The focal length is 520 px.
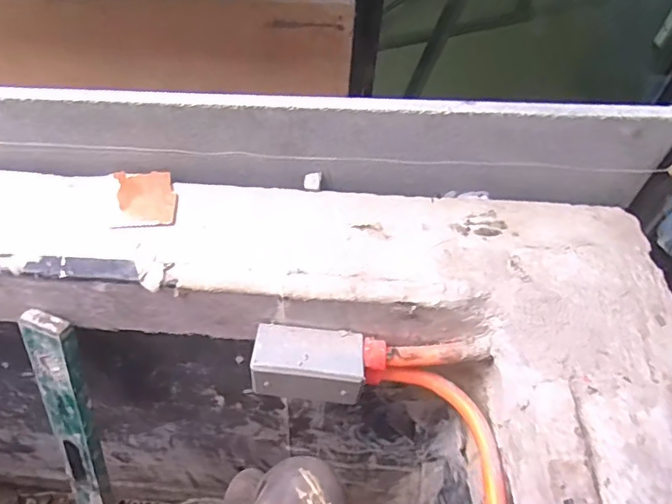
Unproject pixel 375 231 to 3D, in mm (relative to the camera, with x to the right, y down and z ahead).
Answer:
(43, -22, 568)

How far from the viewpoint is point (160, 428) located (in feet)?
2.976

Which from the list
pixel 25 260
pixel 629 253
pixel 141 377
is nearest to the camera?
pixel 25 260

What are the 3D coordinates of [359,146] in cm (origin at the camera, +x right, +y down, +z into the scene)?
(2.5, -11.5, 56.9)

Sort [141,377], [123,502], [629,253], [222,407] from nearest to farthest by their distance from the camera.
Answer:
[629,253] → [141,377] → [222,407] → [123,502]

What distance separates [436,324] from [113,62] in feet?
2.031

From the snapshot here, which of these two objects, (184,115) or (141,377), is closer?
(184,115)

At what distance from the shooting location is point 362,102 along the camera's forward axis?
21.30 inches

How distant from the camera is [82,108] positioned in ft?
1.759

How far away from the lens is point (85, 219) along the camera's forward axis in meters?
0.559

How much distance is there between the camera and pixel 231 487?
104.3 centimetres

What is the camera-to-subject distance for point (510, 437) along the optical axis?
0.514m

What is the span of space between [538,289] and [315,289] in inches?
8.73

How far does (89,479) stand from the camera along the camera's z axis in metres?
0.727

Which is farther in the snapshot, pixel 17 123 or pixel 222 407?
pixel 222 407

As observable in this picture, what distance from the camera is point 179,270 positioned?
52.1 centimetres

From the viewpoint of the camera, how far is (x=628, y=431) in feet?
1.469

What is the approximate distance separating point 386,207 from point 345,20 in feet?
0.924

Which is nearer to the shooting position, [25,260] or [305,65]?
[25,260]

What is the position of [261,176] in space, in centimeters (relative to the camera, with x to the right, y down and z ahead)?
(-8.8, -8.8, 60.3)

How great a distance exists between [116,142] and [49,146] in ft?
0.270

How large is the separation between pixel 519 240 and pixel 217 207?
1.091 ft

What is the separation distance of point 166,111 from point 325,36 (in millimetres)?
272
